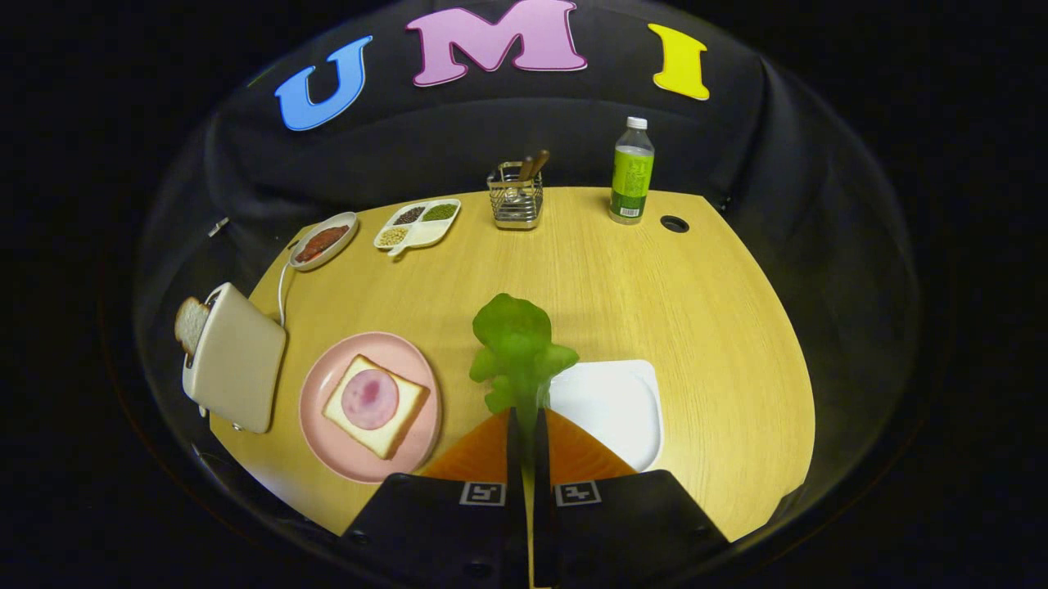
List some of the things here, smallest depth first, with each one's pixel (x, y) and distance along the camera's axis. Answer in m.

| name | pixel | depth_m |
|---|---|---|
| white bread slice | [384, 441] | 0.199 |
| pink plate | [331, 445] | 0.201 |
| pink ham slice | [370, 398] | 0.226 |
| white divided dish | [617, 402] | 0.231 |
| green plastic bottle | [634, 156] | 0.320 |
| metal wire basket | [516, 204] | 0.411 |
| white divided dish | [420, 233] | 0.452 |
| bowl of red sauce | [326, 240] | 0.491 |

